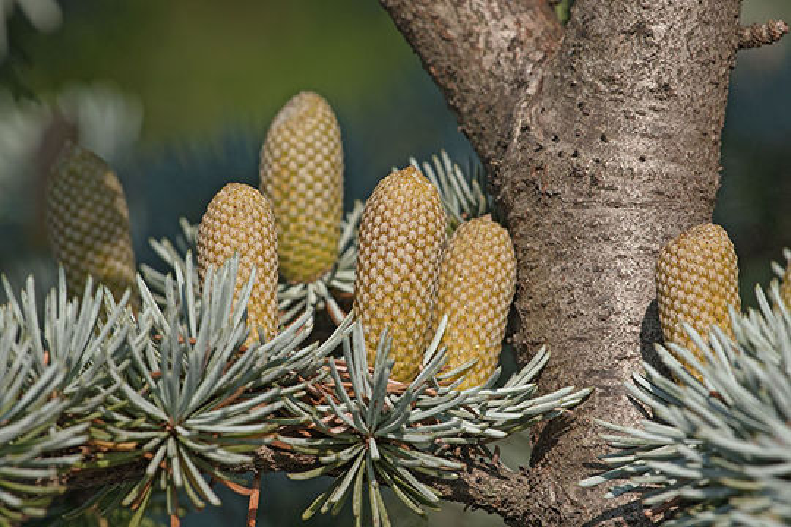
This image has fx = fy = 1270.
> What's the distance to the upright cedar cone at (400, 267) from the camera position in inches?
about 10 in
